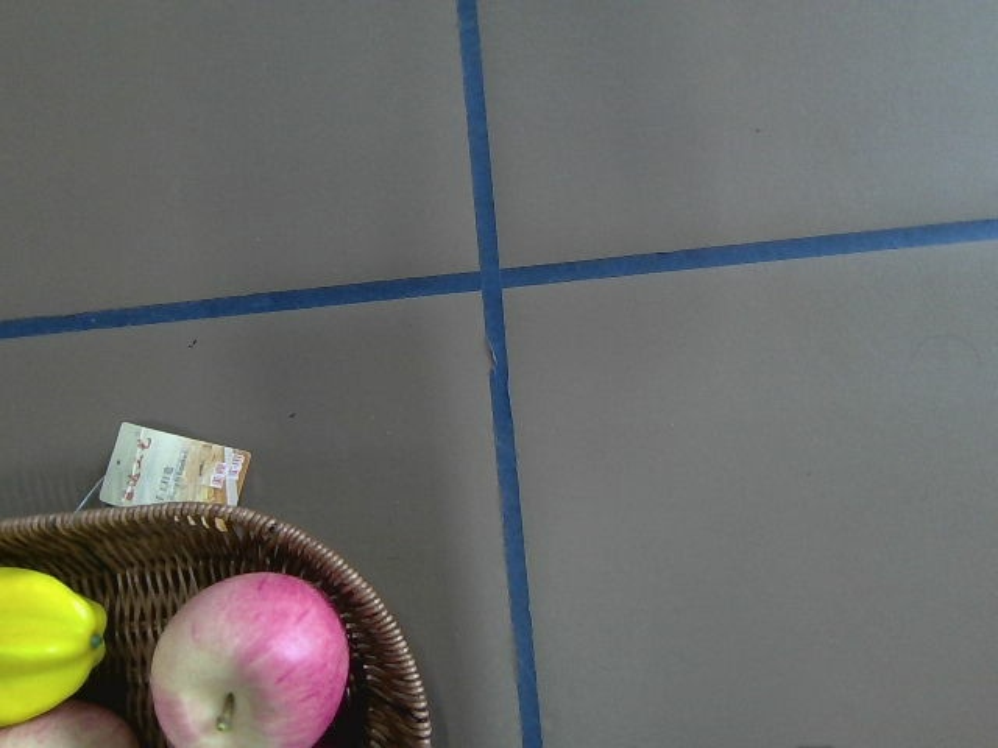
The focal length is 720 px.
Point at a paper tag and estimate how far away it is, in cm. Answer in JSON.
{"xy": [175, 466], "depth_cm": 37.1}
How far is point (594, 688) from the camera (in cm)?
36.8
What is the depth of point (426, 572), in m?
0.37
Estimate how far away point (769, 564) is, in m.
0.36
